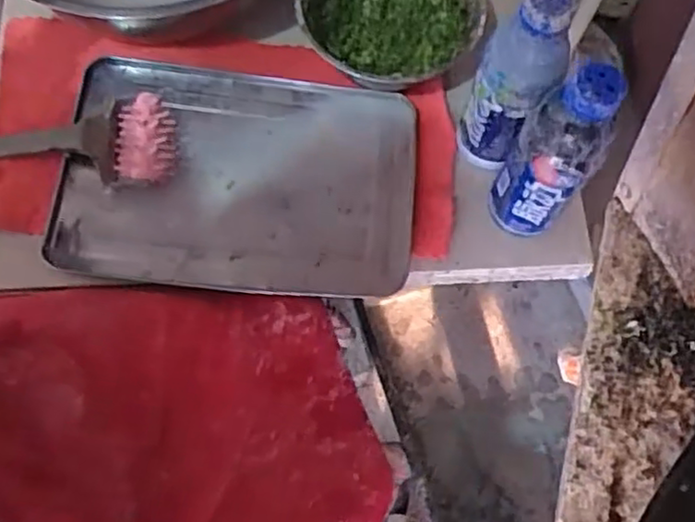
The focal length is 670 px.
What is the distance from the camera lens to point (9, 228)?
64.6 cm

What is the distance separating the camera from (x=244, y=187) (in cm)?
67.4

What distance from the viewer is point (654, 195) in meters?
0.536

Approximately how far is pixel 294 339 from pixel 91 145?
269 millimetres

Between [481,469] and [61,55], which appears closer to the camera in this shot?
[61,55]

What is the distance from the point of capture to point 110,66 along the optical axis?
69.5 centimetres

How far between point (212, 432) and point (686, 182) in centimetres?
42.0

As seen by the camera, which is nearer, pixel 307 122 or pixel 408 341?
pixel 307 122

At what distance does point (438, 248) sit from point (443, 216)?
1.25 inches

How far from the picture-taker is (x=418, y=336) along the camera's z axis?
0.918 meters

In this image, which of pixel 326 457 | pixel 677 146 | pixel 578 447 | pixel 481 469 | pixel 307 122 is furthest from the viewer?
pixel 481 469

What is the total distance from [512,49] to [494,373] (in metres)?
0.488

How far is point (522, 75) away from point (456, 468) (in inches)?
20.69

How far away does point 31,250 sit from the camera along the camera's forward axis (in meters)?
0.640

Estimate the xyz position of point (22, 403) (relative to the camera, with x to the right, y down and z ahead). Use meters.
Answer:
(-0.246, 0.108, 0.513)

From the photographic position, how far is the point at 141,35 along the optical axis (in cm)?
71.0

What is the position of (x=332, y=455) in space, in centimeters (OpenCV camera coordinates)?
(-1.4, 18.6, 64.8)

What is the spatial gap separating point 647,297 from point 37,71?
0.641 metres

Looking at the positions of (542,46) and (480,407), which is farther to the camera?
(480,407)

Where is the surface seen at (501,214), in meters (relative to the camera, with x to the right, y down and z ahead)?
(0.147, -0.044, 0.642)

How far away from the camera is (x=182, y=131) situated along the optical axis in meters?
0.694

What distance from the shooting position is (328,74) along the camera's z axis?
75.0cm

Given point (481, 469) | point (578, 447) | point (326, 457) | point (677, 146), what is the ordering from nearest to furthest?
point (677, 146) → point (578, 447) → point (326, 457) → point (481, 469)
